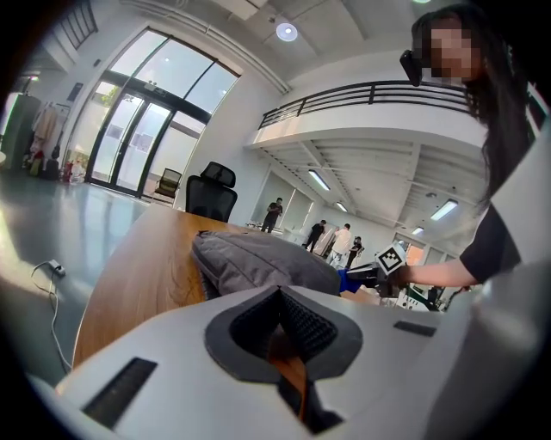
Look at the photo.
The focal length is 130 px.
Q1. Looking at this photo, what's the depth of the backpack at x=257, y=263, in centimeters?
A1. 22.7 centimeters

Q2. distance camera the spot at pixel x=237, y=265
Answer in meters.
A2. 0.226 meters

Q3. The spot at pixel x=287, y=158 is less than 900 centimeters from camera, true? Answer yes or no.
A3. yes

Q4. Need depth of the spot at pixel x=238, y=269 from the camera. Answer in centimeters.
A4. 21.9 centimeters

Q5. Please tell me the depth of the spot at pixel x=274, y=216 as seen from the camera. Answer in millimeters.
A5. 4143 millimeters

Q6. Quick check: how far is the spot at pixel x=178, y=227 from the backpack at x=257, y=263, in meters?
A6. 0.487 meters

